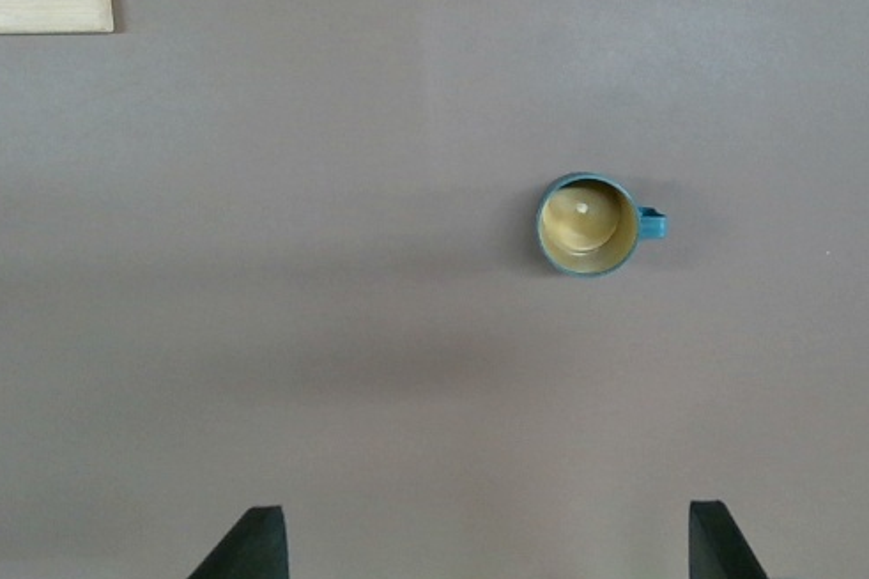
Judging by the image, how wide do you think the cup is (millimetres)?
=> 99 mm or so.
